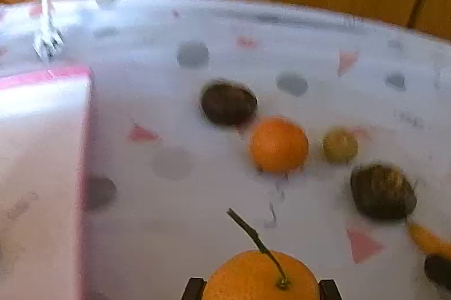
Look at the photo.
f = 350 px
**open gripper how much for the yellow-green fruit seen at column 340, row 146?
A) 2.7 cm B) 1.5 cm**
A

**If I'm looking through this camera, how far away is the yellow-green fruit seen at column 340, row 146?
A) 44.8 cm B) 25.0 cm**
B

